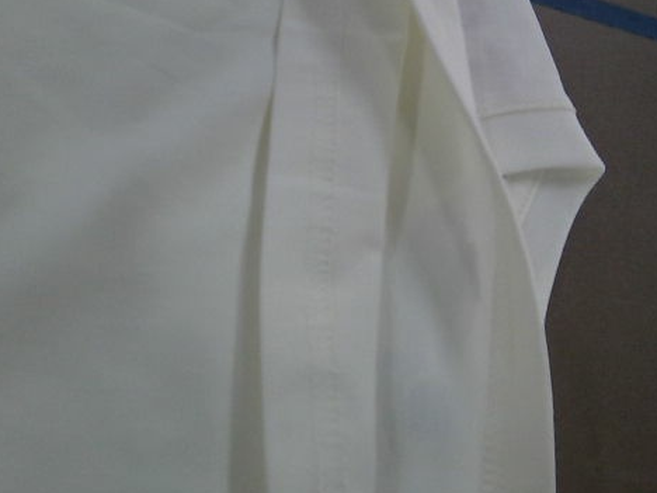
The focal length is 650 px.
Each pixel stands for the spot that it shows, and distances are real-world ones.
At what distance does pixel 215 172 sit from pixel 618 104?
14.3 centimetres

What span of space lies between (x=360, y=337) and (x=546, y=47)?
0.121m

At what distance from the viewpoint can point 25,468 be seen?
6.11 inches

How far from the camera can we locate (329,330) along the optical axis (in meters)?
0.177

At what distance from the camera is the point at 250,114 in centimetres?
19.0

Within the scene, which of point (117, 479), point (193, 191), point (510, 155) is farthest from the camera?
point (510, 155)

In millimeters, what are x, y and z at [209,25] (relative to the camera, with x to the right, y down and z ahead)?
(-35, -66, 195)

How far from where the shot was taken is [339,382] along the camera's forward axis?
17.4 centimetres

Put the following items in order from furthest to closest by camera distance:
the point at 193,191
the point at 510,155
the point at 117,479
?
1. the point at 510,155
2. the point at 193,191
3. the point at 117,479

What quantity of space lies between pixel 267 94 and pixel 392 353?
84 mm

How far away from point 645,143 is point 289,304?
139 millimetres

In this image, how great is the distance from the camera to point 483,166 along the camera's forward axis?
199mm

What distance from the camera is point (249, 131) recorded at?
0.189 meters

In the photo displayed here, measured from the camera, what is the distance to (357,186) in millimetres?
190

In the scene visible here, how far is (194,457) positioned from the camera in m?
0.163

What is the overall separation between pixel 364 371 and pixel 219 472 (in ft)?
0.147

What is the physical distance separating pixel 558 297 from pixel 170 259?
117 millimetres

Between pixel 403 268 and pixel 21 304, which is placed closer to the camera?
pixel 21 304

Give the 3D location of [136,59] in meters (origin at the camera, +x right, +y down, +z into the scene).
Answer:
(-0.055, -0.053, 0.187)

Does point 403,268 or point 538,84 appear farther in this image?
point 538,84

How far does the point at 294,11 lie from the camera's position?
7.97 inches

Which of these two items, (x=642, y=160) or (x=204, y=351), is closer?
(x=204, y=351)

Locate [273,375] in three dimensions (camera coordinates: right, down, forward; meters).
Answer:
(-0.015, 0.034, 0.172)
